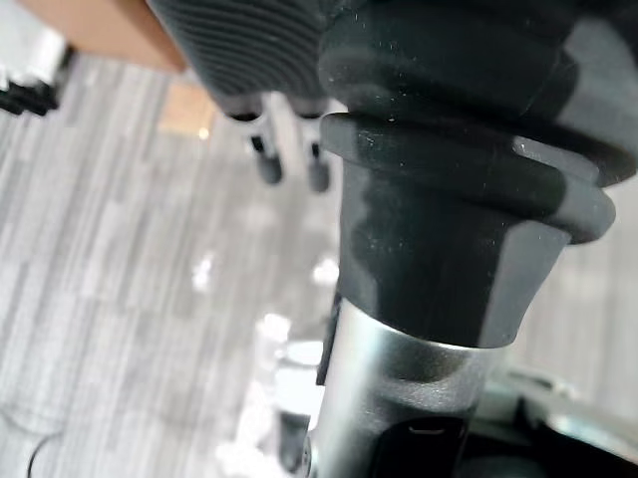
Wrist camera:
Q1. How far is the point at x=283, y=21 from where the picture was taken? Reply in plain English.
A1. Approximately 2.9 inches.

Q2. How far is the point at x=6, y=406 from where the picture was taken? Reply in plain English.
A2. Approximately 23.7 inches.

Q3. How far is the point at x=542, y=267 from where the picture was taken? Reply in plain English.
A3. Approximately 2.8 inches.

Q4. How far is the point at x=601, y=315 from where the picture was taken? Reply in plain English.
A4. Approximately 20.9 inches.

